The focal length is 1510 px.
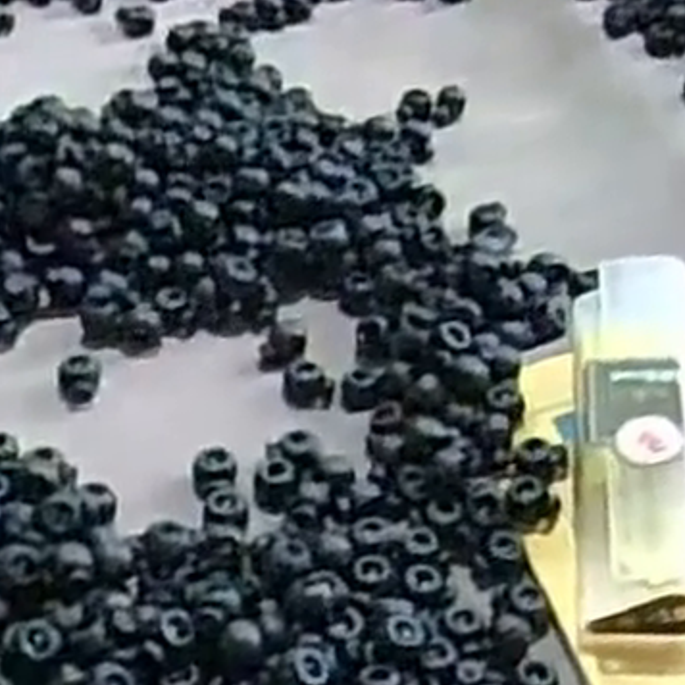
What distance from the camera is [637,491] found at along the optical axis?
1.594 ft

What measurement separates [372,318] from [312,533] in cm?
11.5

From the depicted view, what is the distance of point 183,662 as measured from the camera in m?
0.463

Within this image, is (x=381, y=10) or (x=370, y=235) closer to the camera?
(x=370, y=235)

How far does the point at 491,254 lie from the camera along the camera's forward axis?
616mm

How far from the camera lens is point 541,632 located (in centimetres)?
48.5

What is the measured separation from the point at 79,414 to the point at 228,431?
0.055 meters

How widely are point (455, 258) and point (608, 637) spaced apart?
0.617 feet

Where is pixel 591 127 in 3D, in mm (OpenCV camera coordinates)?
(119, -103, 715)

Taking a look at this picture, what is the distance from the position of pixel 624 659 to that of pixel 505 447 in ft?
0.311

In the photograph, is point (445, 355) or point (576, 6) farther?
point (576, 6)

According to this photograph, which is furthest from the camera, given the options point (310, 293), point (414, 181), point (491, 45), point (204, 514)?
point (491, 45)

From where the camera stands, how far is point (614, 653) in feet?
1.561

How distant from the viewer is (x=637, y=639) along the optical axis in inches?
18.66

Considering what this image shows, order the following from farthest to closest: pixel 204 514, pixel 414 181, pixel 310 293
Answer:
pixel 414 181 > pixel 310 293 > pixel 204 514

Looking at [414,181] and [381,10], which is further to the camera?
[381,10]

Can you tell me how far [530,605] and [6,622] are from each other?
0.541ft

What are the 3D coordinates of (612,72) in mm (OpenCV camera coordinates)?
(133, -133, 735)

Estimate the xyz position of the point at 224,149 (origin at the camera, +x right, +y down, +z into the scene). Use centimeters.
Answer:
(-5.0, -8.2, 64.7)

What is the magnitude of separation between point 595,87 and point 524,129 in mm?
44

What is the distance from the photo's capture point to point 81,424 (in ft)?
1.840

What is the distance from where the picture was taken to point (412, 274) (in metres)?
0.600

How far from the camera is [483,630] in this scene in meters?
0.482
